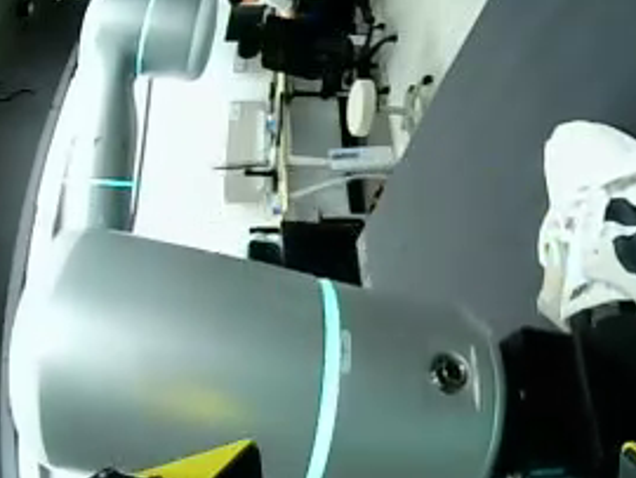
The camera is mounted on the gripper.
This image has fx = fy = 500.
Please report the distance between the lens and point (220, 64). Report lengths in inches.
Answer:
179.7 in
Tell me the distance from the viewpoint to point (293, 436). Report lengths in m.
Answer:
0.156 m
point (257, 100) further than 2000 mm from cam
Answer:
yes
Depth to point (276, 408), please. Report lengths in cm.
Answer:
15.6 cm
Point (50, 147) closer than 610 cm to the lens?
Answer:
yes
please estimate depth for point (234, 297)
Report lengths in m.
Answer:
0.169 m
